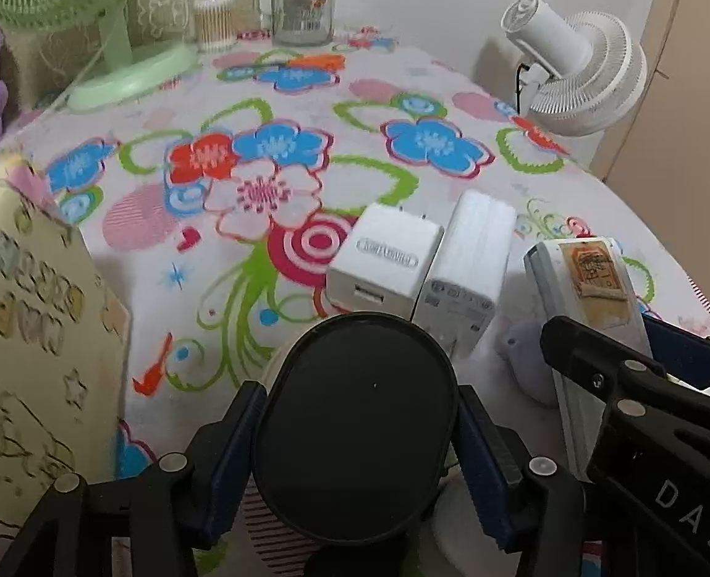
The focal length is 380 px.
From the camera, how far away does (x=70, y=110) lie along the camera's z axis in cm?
31.7

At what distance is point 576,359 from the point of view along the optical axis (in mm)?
104

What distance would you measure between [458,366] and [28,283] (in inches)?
6.41

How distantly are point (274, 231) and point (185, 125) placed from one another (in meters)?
0.161

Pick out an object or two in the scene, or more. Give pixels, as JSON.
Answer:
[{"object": "black oval mirror", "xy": [353, 432]}]

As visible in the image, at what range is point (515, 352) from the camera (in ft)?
0.495

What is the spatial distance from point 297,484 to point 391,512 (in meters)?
0.027

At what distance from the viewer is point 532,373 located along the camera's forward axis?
14.5 cm

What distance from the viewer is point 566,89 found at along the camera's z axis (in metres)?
0.536

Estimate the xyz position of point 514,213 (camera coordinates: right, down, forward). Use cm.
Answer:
(6.9, -3.3, 15.3)

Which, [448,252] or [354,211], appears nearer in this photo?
[448,252]

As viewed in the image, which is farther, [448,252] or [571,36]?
[571,36]

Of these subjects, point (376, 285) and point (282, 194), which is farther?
point (282, 194)

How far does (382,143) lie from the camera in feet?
0.844

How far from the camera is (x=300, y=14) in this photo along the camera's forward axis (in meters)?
0.361

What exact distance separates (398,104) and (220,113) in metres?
0.152

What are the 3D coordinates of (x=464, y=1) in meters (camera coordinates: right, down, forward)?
(0.206, -0.541, 0.544)

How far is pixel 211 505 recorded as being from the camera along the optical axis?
67 mm
